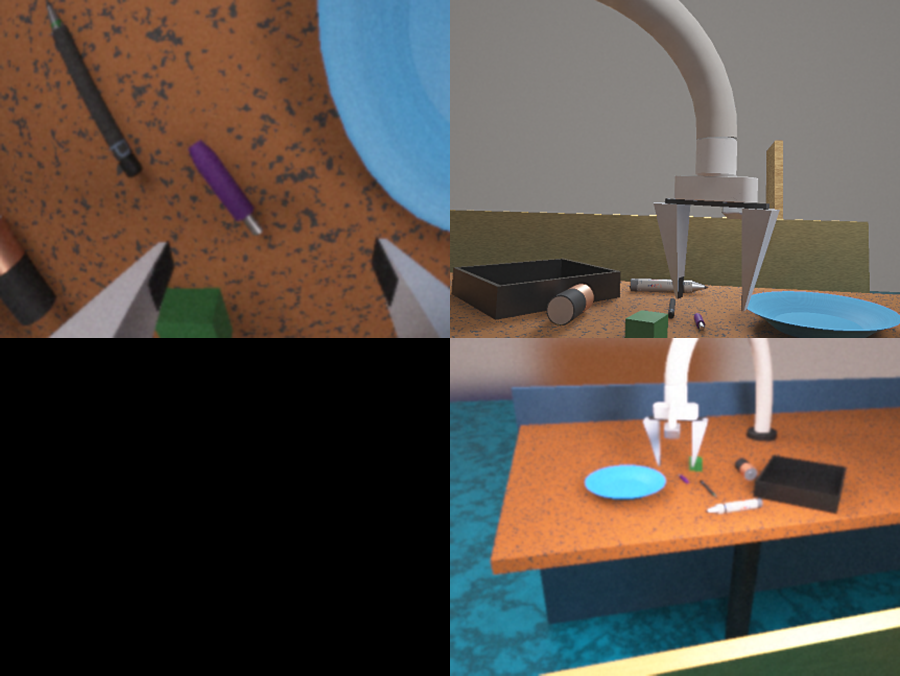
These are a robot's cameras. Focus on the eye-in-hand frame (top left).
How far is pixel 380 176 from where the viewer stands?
0.098m

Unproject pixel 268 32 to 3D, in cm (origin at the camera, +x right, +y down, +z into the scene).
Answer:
(1.5, -5.0, 10.8)

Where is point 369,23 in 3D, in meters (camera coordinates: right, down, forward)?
(0.046, -0.048, 0.089)

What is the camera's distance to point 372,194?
12.4cm

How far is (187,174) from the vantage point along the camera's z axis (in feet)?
0.441

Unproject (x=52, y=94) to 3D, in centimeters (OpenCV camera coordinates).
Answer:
(-8.2, -3.3, 13.2)

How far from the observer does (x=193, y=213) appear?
14.1 centimetres

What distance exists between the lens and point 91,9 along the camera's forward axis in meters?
0.115

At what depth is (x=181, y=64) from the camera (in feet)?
0.387

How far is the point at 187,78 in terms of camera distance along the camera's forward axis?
0.120 metres

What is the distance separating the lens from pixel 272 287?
151mm

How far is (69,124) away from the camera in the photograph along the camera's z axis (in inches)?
5.35
